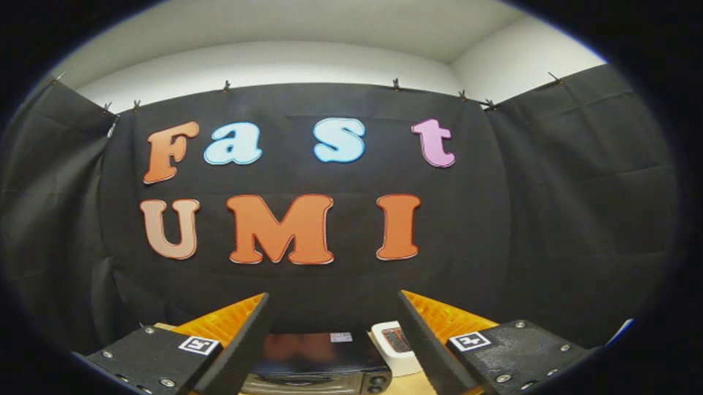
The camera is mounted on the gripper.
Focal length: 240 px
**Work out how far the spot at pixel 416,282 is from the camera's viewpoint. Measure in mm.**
931 mm

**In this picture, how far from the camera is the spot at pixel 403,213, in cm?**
96.8 cm

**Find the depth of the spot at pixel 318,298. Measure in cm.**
85.2 cm

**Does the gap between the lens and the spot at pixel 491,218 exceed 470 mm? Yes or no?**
yes

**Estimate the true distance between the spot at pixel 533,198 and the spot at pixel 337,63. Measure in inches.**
78.2 in

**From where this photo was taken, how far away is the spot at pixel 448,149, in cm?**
108.0 cm

